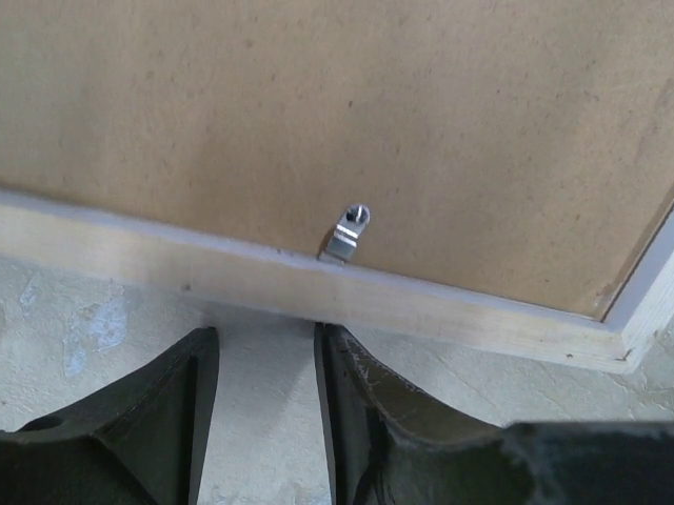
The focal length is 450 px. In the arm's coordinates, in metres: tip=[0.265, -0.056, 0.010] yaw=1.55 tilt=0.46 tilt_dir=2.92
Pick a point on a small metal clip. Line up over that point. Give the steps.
Small metal clip: pixel (336, 255)
Where the gripper would land: (268, 328)
Error right in the picture ≈ 0.020 m
Error up in the picture ≈ 0.027 m
Picture right, in the arm's axes = (cos(yaw), sin(yaw)) = (cos(1.55), sin(1.55)) = (0.021, 1.000)
Picture up, in the arm's axes = (-sin(yaw), cos(yaw)) = (-1.000, 0.021)
Move = error right · picture right + error up · picture up = 0.020 · (0.021, 1.000) + 0.027 · (-1.000, 0.021) = (-0.027, 0.021) m
Goal = tip + move = (0.265, -0.056) + (-0.027, 0.021) = (0.238, -0.035) m
Length of the move = √((-0.027)² + 0.021²) = 0.034 m
Lined up already (within 0.02 m)? 0.034 ≥ 0.02, so no
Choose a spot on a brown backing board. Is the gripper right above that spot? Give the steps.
Brown backing board: pixel (507, 120)
Where the gripper would land: (268, 328)
Error right in the picture ≈ 0.066 m
Error up in the picture ≈ 0.067 m
Picture right, in the arm's axes = (cos(yaw), sin(yaw)) = (cos(1.55), sin(1.55)) = (0.021, 1.000)
Picture up, in the arm's axes = (-sin(yaw), cos(yaw)) = (-1.000, 0.021)
Move = error right · picture right + error up · picture up = 0.066 · (0.021, 1.000) + 0.067 · (-1.000, 0.021) = (-0.066, 0.067) m
Goal = tip + move = (0.265, -0.056) + (-0.066, 0.067) = (0.199, 0.011) m
Length of the move = √((-0.066)² + 0.067²) = 0.094 m
Lined up (within 0.02 m)? 0.094 ≥ 0.02, so no
